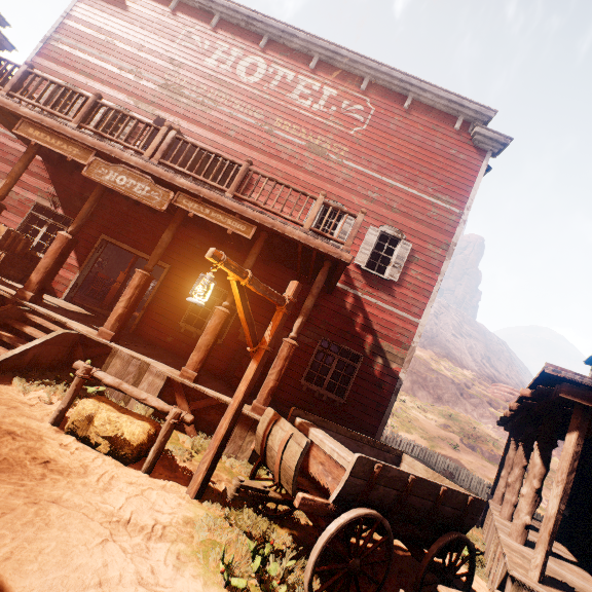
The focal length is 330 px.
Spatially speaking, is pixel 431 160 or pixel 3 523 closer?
pixel 3 523

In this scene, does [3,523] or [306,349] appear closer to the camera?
[3,523]

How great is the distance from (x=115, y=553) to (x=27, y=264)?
9.60m

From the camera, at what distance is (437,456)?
23733mm

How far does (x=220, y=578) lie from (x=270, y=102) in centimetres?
1270

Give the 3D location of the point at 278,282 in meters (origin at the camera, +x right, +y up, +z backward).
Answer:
(-0.54, 0.43, -10.26)

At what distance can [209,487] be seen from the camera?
4.95 metres

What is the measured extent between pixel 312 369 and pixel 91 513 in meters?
6.99

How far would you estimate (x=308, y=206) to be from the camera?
1078 centimetres

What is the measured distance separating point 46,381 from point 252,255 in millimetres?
4502

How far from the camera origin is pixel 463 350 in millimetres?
66344

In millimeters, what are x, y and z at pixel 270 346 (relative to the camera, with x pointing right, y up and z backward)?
(-372, -771, -4991)

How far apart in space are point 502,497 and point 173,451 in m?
10.6

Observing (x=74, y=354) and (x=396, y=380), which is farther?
(x=396, y=380)

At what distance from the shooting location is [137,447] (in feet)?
15.4

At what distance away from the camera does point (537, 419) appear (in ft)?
27.9

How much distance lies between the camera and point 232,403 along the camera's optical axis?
15.8 ft

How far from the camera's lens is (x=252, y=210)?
7.22m

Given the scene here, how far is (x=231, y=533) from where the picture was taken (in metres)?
4.13

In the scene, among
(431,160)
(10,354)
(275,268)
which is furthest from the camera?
(431,160)

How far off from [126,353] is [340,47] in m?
12.2

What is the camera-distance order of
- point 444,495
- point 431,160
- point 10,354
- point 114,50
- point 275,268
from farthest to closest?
point 114,50, point 431,160, point 275,268, point 10,354, point 444,495

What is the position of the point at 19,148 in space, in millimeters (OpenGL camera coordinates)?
(-9108, 4861, -11124)
